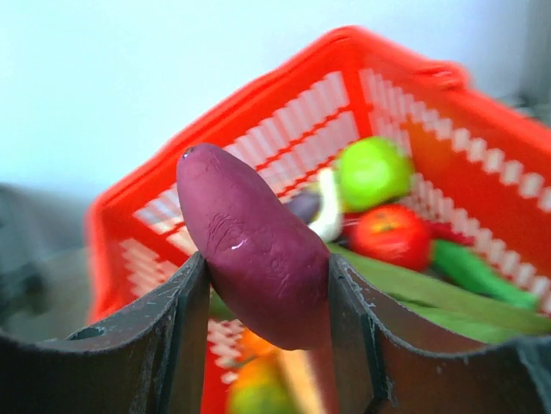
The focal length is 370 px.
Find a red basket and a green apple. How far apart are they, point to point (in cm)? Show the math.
Red basket: at (549, 204), depth ≈ 24.0 cm
Green apple: at (374, 168), depth ≈ 36.3 cm
Difference in the image plane ≈ 9.2 cm
Depth difference = 36.3 − 24.0 = 12.3 cm
Straight-line distance = √(difference in the image plane² + depth difference²) = √(9.2² + 12.3²) = 15.4 cm
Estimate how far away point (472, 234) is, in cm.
35.2
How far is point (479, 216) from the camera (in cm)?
32.4
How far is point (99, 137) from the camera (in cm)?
57.4
